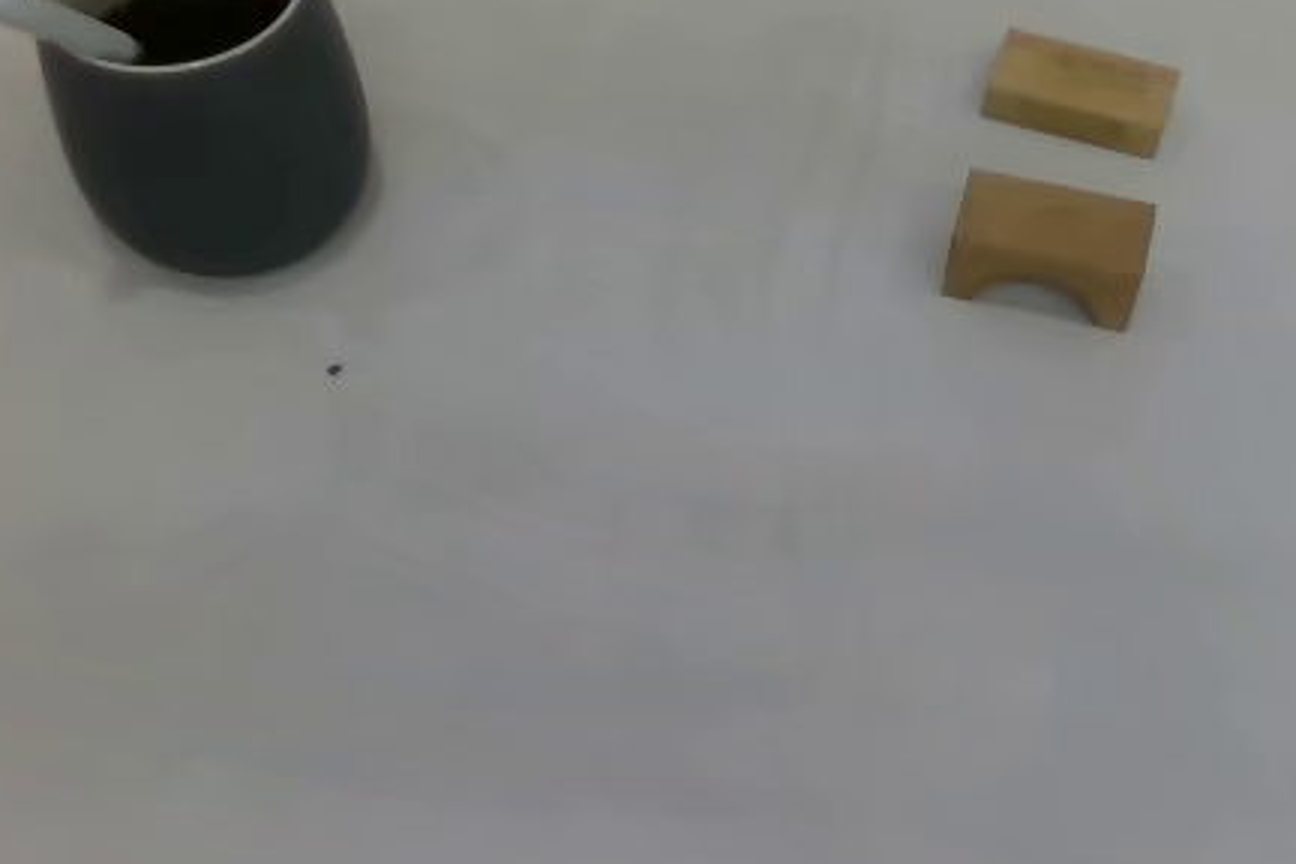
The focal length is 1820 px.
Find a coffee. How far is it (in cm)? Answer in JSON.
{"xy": [181, 22], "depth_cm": 56.4}
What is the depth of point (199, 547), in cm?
53.4
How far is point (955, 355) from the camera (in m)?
0.57
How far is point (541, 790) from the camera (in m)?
0.50
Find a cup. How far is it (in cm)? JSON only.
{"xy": [223, 160], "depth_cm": 53.3}
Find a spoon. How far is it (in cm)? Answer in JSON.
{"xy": [16, 7], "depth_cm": 51.0}
